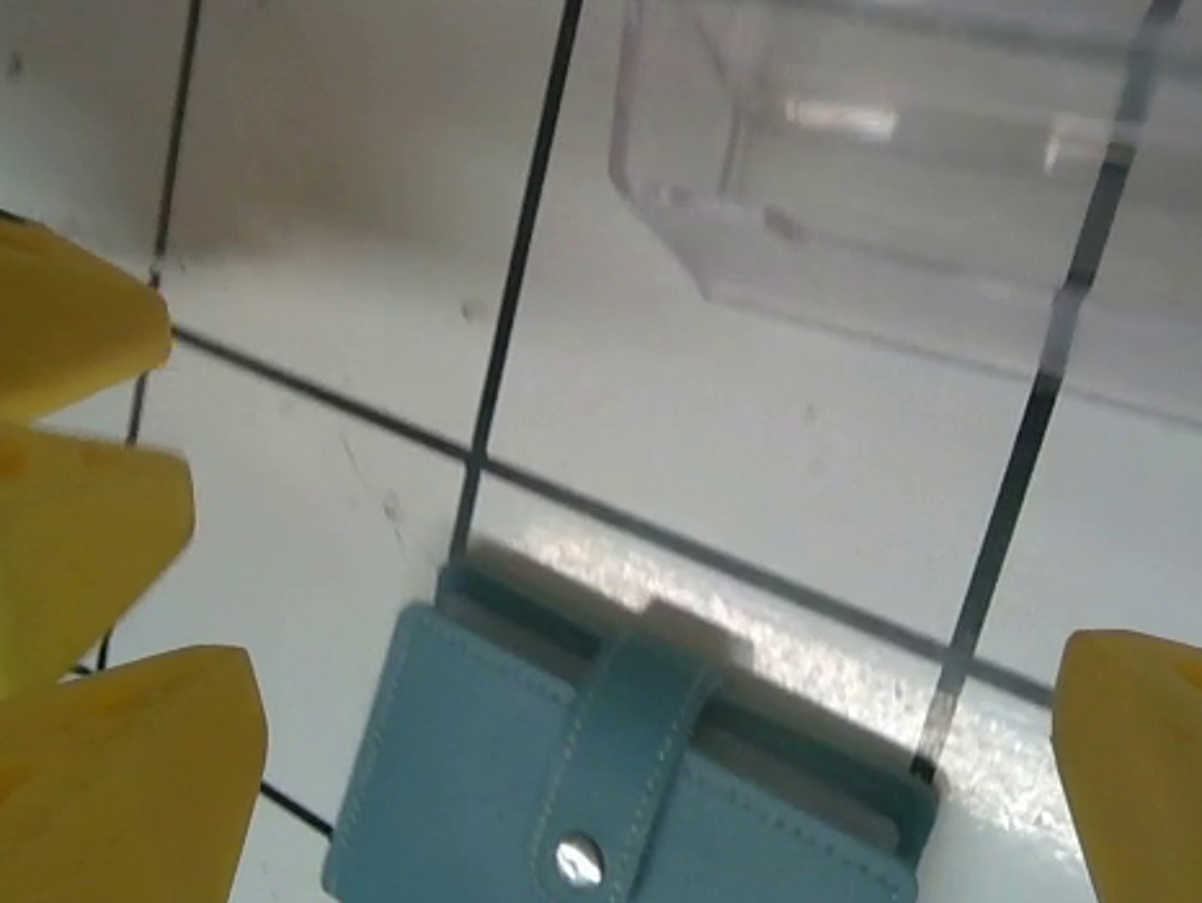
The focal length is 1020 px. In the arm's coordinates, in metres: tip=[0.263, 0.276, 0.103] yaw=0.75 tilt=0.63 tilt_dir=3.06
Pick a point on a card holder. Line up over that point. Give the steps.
Card holder: at (633, 795)
Where the gripper would land: (882, 507)
Offset right in the image ≈ -0.039 m
Offset up in the image ≈ -0.049 m
Image right, in the arm's axes = (cos(yaw), sin(yaw)) = (cos(0.75), sin(0.75)) = (0.732, 0.682)
Image up, in the arm's axes = (-sin(yaw), cos(yaw)) = (-0.682, 0.732)
Move = offset right × image right + offset up × image up = -0.039 × (0.732, 0.682) + (-0.049) × (-0.682, 0.732) = (0.005, -0.062) m
Target = tip + move = (0.263, 0.276) + (0.005, -0.062) = (0.268, 0.214) m
Distance to move = √(0.005² + (-0.062)²) = 0.062 m
Lined up before moving (within 0.02 m)? 0.062 ≥ 0.02, so no
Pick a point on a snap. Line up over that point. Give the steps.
Snap: at (561, 863)
Where the gripper would land: (882, 507)
Offset right in the image ≈ -0.052 m
Offset up in the image ≈ -0.063 m
Image right, in the arm's axes = (cos(yaw), sin(yaw)) = (cos(0.75), sin(0.75)) = (0.732, 0.682)
Image up, in the arm's axes = (-sin(yaw), cos(yaw)) = (-0.682, 0.732)
Move = offset right × image right + offset up × image up = -0.052 × (0.732, 0.682) + (-0.063) × (-0.682, 0.732) = (0.005, -0.082) m
Target = tip + move = (0.263, 0.276) + (0.005, -0.082) = (0.268, 0.194) m
Distance to move = √(0.005² + (-0.082)²) = 0.082 m
Lined up before moving (within 0.02 m)? 0.082 ≥ 0.02, so no
